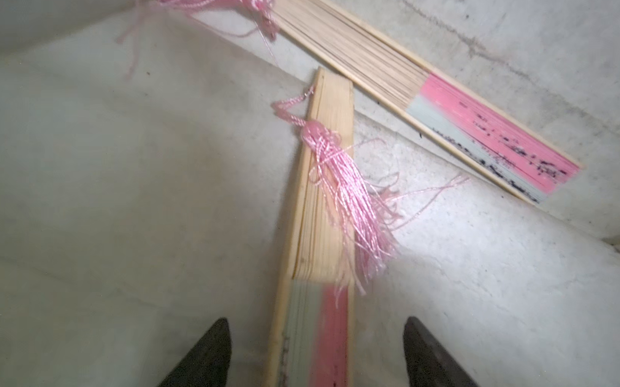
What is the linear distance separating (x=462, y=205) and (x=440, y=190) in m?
0.016

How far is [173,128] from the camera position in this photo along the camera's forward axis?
0.135 meters

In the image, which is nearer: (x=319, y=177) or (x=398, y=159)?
(x=319, y=177)

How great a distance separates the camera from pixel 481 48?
201mm

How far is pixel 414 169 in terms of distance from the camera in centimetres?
16.6

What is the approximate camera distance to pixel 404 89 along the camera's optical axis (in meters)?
0.210

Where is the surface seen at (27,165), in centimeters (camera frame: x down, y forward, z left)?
(-1.1, 11.0, 12.3)

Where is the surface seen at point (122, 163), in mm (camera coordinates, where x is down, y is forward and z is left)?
(-14, 122, 90)

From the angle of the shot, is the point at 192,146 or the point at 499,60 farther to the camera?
the point at 499,60

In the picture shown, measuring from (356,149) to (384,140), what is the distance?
0.087 feet

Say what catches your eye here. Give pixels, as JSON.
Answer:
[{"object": "folding fan", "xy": [311, 240]}]

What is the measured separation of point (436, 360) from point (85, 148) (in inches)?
6.35

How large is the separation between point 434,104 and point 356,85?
6.5 centimetres

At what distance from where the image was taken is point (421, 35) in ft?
0.674

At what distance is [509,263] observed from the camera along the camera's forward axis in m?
0.150

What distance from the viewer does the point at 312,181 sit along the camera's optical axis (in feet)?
0.452

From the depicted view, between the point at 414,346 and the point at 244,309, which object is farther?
the point at 244,309

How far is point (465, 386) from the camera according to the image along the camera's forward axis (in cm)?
6.5
